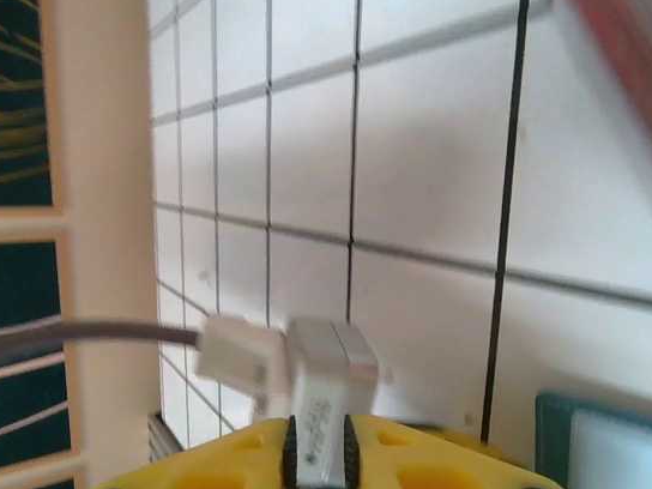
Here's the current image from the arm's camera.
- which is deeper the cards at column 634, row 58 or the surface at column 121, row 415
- The surface at column 121, row 415
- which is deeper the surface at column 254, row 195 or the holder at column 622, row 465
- The surface at column 254, row 195
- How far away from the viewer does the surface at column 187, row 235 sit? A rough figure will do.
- 51 cm
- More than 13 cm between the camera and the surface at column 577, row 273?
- Yep
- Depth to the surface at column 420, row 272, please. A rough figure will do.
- 24 cm
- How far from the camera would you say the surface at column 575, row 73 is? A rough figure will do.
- 17 cm
